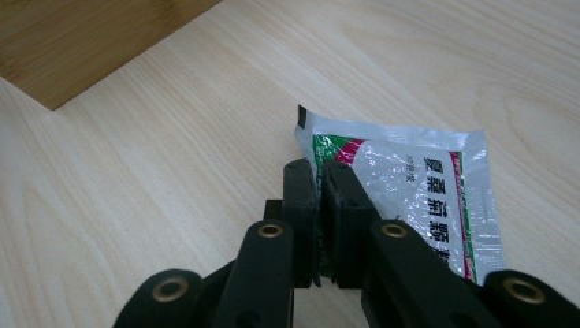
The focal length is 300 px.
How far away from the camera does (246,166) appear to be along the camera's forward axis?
0.135 meters

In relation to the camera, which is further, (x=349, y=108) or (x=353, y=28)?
(x=353, y=28)

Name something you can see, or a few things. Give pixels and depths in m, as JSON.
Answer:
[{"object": "sachet", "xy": [416, 185], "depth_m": 0.118}]

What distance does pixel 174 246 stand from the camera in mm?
123

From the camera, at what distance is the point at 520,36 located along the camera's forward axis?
15.3 centimetres

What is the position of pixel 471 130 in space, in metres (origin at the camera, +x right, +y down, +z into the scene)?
(0.082, -0.015, 0.133)

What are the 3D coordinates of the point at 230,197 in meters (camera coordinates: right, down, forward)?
(-0.026, 0.015, 0.130)

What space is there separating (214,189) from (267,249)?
7.5 centimetres

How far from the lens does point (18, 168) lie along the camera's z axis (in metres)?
0.146

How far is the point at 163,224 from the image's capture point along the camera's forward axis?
12.7 cm

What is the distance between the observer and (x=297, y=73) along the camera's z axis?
15.6cm

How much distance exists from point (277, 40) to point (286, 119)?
54mm

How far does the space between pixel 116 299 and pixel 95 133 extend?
8.4 centimetres

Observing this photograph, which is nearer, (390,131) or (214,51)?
(390,131)

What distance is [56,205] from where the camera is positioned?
0.136m

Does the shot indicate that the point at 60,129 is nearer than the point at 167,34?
Yes

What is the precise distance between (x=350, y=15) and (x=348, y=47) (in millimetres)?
24

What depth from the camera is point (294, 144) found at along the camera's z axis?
0.138 metres
